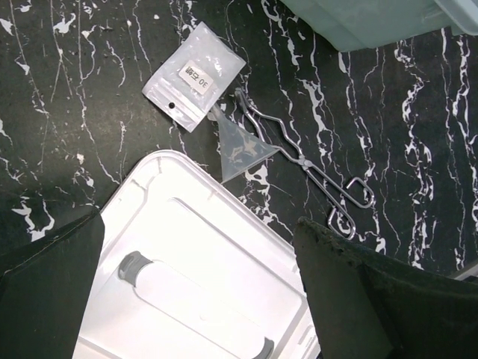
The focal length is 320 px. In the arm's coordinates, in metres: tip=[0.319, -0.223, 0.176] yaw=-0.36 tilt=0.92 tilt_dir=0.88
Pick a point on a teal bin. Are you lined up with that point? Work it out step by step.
Teal bin: at (359, 24)
Spot straight below the gripper: (130, 198)
Gap right in the picture ≈ 0.208 m
Gap up in the picture ≈ 0.168 m
Picture right, in the arm's axes = (cos(yaw), sin(yaw)) = (cos(-0.36), sin(-0.36)) = (0.936, -0.352)
Picture up, in the arm's axes = (-sin(yaw), cos(yaw)) = (0.352, 0.936)
Move = gap right * picture right + gap up * picture up = 0.208 * (0.936, -0.352) + 0.168 * (0.352, 0.936) = (0.254, 0.084) m
Goal = tip + move = (0.319, -0.223) + (0.254, 0.084) = (0.573, -0.139) m
Distance to move = sqrt(0.254^2 + 0.084^2) = 0.268 m
Lined up (within 0.02 m)? 0.268 >= 0.02, so no
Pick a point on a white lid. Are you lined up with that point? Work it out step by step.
White lid: at (205, 298)
Spot straight below the gripper: (130, 198)
Gap right in the picture ≈ 0.076 m
Gap up in the picture ≈ -0.102 m
Picture right, in the arm's axes = (cos(yaw), sin(yaw)) = (cos(-0.36), sin(-0.36)) = (0.936, -0.352)
Picture up, in the arm's axes = (-sin(yaw), cos(yaw)) = (0.352, 0.936)
Move = gap right * picture right + gap up * picture up = 0.076 * (0.936, -0.352) + (-0.102) * (0.352, 0.936) = (0.035, -0.122) m
Goal = tip + move = (0.319, -0.223) + (0.035, -0.122) = (0.354, -0.345) m
Distance to move = sqrt(0.035^2 + (-0.122)^2) = 0.127 m
Lined up (within 0.02 m)? 0.127 >= 0.02, so no
